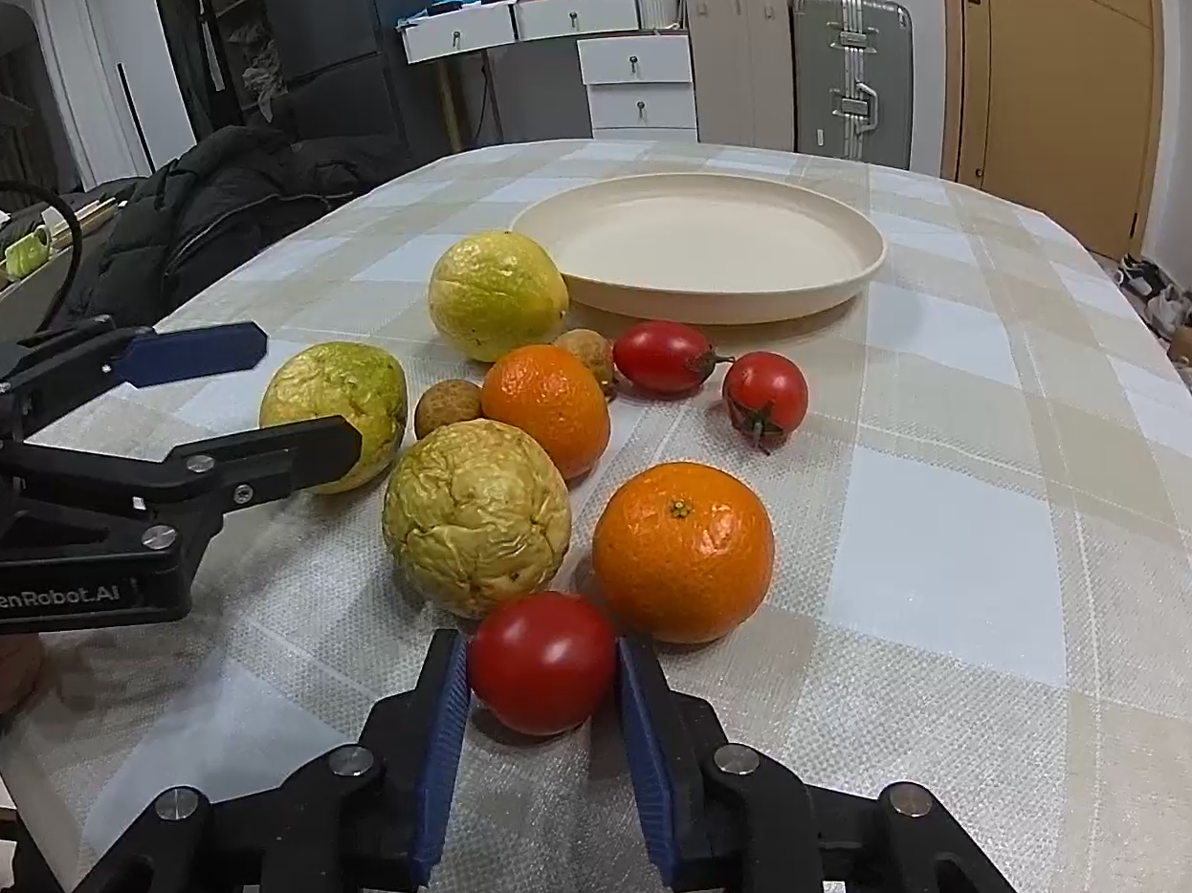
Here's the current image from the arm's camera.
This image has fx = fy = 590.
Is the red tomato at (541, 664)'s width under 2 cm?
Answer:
no
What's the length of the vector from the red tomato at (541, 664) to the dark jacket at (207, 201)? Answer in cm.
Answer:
87.9 cm
